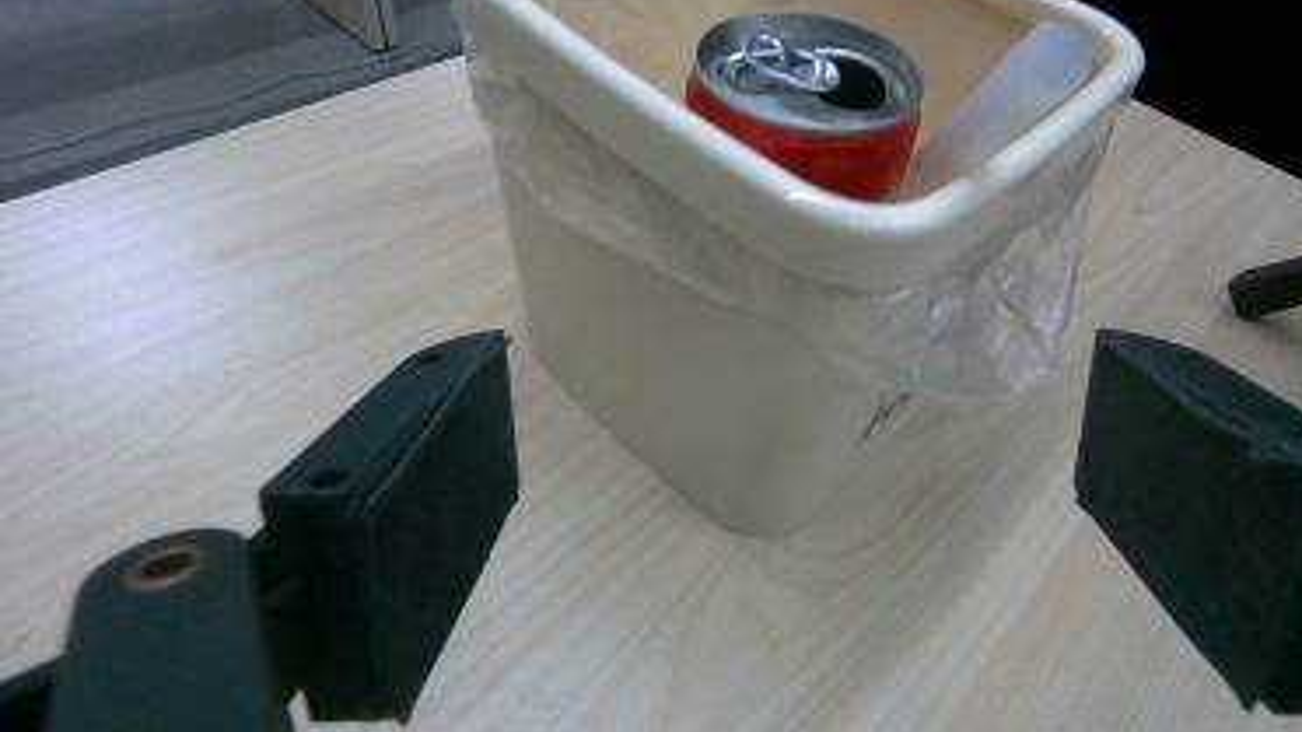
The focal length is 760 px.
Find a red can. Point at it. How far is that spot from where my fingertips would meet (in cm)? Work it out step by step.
Where the fingertips would meet: at (806, 373), depth ≈ 11.4 cm
Red can: at (810, 99), depth ≈ 17.0 cm
Ahead = object depth - fingertip depth = 17.0 - 11.4 = 5.6 cm
Right of the fingertips ≈ 0.6 cm
Down from the fingertips ≈ -5.7 cm
Straight-line distance = √(ahead² + right² + down²) = √(5.6² + 0.6² + (-5.7)²) = 8.0 cm
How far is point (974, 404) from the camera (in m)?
0.318
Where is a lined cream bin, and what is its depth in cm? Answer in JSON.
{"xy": [698, 358], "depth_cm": 21.1}
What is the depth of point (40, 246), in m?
0.307
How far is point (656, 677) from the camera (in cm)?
22.9
